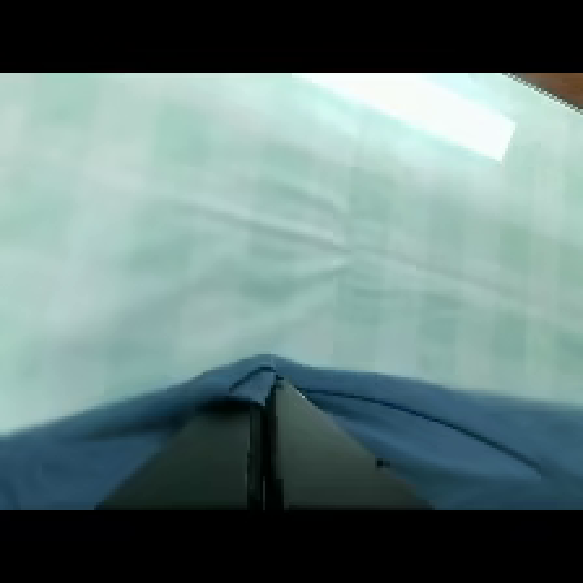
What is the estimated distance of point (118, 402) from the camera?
14.93 inches

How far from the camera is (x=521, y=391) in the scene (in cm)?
53.3

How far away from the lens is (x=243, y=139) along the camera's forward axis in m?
0.437

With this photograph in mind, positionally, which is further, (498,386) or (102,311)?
(498,386)

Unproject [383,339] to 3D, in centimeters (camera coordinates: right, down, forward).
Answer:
(8.5, 2.9, 47.4)

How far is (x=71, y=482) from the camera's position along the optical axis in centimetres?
35.5

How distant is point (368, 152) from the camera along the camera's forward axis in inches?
19.13

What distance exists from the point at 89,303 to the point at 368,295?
20.5 cm

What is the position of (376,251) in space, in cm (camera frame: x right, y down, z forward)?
(8.0, -3.9, 47.9)

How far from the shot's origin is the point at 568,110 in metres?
0.599

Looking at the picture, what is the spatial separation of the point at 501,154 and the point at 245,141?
248 mm

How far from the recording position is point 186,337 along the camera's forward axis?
1.325 feet

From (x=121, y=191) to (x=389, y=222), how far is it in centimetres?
20.8

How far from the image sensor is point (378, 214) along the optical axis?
0.483m

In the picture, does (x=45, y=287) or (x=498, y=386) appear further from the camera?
(x=498, y=386)

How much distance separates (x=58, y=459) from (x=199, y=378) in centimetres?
9.7

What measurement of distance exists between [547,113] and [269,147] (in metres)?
0.302

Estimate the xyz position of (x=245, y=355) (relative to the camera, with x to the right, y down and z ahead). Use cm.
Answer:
(-1.7, 3.6, 42.1)

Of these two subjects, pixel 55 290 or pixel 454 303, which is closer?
pixel 55 290

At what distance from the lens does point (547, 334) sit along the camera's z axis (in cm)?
55.4

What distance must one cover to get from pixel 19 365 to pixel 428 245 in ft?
1.040
